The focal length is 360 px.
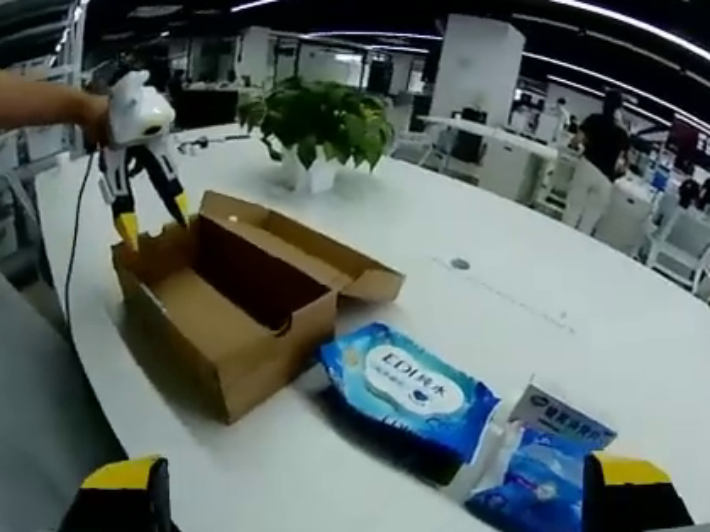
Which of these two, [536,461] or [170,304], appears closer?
[536,461]

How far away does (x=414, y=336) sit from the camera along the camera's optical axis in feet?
1.509

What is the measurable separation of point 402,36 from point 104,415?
652.8cm

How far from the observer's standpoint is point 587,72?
460.3 cm

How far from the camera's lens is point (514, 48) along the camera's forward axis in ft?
15.274

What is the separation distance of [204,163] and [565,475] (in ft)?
4.012

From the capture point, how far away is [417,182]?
1.093 m

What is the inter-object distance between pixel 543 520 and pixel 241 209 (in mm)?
607

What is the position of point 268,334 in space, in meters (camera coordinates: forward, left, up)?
(0.312, 0.078, -0.061)

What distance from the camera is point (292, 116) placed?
747 mm

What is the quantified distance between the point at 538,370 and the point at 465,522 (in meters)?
0.250

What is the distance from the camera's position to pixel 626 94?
435.7 centimetres

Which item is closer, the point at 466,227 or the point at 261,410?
the point at 261,410

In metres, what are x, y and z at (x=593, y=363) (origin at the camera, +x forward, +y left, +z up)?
(0.439, -0.362, -0.140)

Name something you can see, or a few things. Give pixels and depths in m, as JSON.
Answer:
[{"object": "blue wipes pack", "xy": [407, 388], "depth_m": 0.324}, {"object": "box", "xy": [246, 319], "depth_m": 0.451}, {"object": "smaller blue packet", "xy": [543, 490], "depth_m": 0.218}, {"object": "small carton", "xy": [560, 414], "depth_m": 0.298}]

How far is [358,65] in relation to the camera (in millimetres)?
5604

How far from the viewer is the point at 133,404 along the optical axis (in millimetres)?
311

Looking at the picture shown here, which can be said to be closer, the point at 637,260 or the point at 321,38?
the point at 637,260
